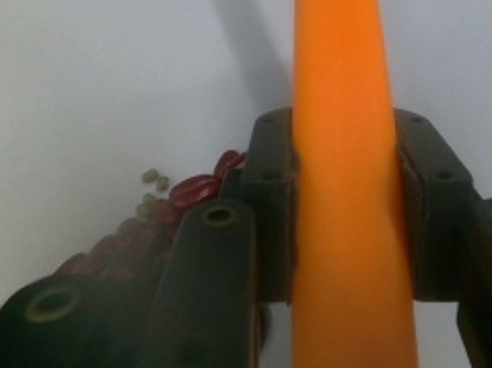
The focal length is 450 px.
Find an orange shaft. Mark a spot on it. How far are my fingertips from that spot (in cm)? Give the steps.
Where the fingertips would meet: at (335, 146), depth ~ 11.2 cm
Orange shaft: at (353, 329), depth ~ 7.3 cm
Forward = object depth - fingertip depth = 7.3 - 11.2 = -3.9 cm
Right of the fingertips ~ 0.0 cm
Down from the fingertips ~ 2.8 cm
Distance = sqrt(forward**2 + right**2 + down**2) = sqrt((-3.9)**2 + 0.0**2 + 2.8**2) = 4.8 cm
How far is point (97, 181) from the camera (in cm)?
15.1
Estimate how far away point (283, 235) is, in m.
0.076
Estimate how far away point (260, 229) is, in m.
0.076
